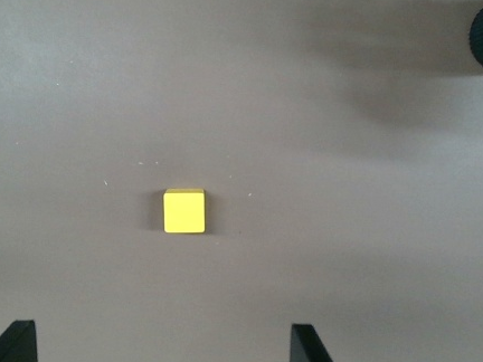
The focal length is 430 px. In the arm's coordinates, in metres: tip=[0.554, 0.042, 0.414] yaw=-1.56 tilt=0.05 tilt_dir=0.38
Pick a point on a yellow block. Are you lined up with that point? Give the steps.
Yellow block: pixel (185, 203)
Where the gripper would land: (190, 205)
Error right in the image ~ -0.006 m
Error up in the image ~ 0.002 m
Image right, in the arm's axes = (cos(yaw), sin(yaw)) = (cos(-1.56), sin(-1.56)) = (0.011, -1.000)
Image up, in the arm's axes = (-sin(yaw), cos(yaw)) = (1.000, 0.011)
Move = error right * image right + error up * image up = -0.006 * (0.011, -1.000) + 0.002 * (1.000, 0.011) = (0.002, 0.006) m
Goal = tip + move = (0.554, 0.042) + (0.002, 0.006) = (0.556, 0.048) m
Length of the move = sqrt(0.002**2 + 0.006**2) = 0.006 m
Lined up (within 0.02 m)? 0.006 < 0.02, so yes
